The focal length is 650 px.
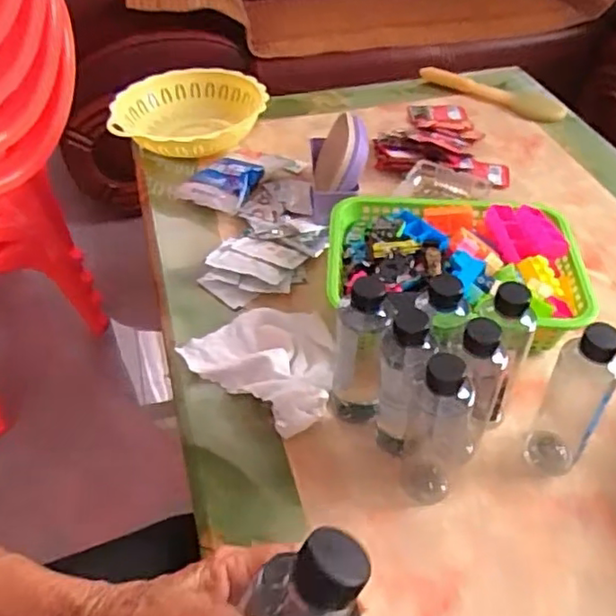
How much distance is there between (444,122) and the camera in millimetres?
1108

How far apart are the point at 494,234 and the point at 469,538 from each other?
1.230 feet

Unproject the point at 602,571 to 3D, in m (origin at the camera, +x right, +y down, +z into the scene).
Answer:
(0.261, 0.232, 0.574)

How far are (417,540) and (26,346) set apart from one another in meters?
1.064

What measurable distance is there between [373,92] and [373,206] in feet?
1.518

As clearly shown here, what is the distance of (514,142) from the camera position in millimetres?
1082

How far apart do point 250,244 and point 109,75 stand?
87.9cm

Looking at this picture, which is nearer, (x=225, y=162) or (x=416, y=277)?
(x=416, y=277)

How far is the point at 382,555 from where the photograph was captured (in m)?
0.585

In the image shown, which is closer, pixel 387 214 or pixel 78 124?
pixel 387 214

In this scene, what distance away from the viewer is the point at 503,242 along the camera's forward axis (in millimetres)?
795

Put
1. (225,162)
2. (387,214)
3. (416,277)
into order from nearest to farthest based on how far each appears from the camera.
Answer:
(416,277), (387,214), (225,162)

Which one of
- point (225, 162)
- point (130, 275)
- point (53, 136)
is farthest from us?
point (130, 275)

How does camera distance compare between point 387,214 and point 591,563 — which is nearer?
point 591,563

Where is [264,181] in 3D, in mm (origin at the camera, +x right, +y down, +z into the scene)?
(-68, -197, 1002)

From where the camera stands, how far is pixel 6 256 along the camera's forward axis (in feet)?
3.943

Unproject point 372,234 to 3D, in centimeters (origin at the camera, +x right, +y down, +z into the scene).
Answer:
(8.0, -9.1, 79.2)

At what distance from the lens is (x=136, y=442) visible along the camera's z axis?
1423 millimetres

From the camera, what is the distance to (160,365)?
139.8 cm

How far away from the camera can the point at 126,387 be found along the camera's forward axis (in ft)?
4.636

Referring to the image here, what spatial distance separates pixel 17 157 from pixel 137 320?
442 millimetres

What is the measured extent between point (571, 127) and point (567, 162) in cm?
11.7

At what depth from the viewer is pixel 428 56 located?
5.248 ft
